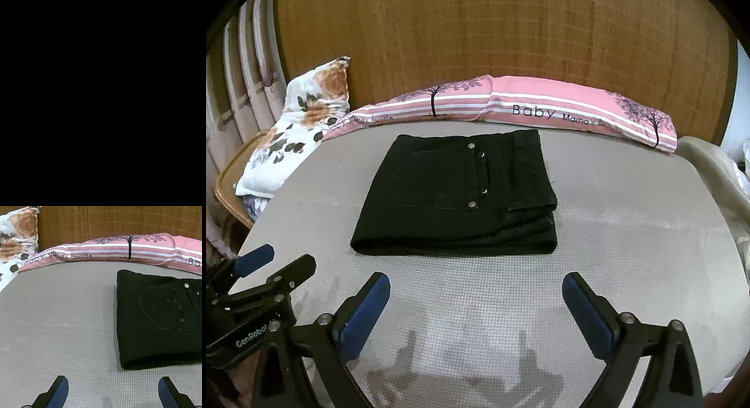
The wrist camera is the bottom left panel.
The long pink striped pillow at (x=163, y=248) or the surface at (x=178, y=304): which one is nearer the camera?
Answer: surface at (x=178, y=304)
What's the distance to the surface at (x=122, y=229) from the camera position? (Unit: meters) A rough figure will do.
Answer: 0.61
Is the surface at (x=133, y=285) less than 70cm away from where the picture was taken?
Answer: yes
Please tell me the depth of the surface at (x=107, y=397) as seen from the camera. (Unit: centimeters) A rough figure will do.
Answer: 19
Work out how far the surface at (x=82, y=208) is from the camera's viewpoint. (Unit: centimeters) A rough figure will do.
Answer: 58
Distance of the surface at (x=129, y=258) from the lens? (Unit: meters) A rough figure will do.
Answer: 0.49
